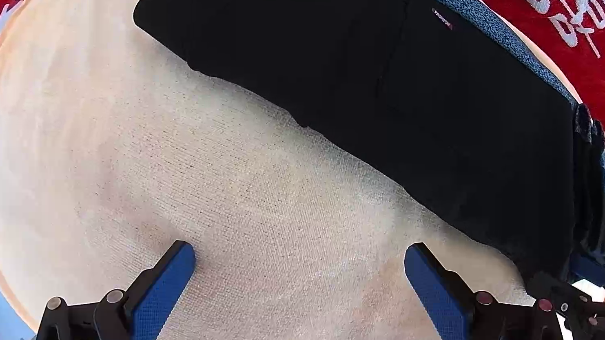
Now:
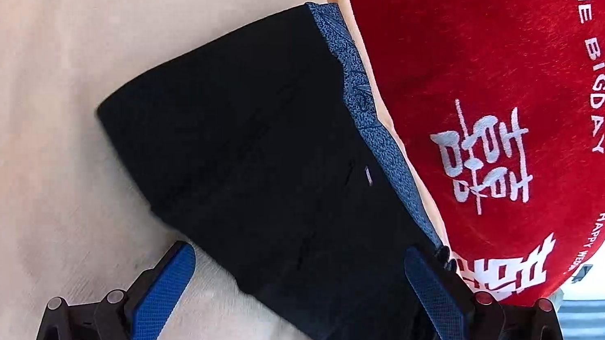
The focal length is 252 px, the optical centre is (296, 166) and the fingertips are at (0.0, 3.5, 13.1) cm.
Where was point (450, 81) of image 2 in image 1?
out of view
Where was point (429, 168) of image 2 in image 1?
[521, 16]
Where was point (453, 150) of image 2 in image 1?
out of view
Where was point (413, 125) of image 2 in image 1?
out of view
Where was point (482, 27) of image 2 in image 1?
out of view
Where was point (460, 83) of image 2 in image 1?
out of view
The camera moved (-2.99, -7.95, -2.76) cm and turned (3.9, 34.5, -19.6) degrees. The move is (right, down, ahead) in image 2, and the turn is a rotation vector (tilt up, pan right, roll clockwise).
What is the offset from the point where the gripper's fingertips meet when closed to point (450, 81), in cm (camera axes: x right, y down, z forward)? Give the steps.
In image 1: out of view, so can't triangulate
Estimated depth ≈ 22.0 cm
Right of the camera ≈ 16.4 cm
Down from the camera ≈ -9.0 cm
Offset = (right, down, depth) - fingertips = (16.4, -9.0, 22.0) - (0.0, 3.5, 13.1) = (16.4, -12.5, 8.9) cm
Between the fingers? no
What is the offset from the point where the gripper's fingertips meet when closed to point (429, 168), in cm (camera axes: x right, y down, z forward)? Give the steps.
In image 1: (521, 16)
Lens distortion: too large to triangulate
Estimated depth ≈ 30.3 cm
Right of the camera ≈ 17.8 cm
Down from the camera ≈ 0.3 cm
Offset = (right, down, depth) - fingertips = (17.8, 0.3, 30.3) - (0.0, 3.5, 13.1) = (17.8, -3.2, 17.2) cm
Between the fingers? no
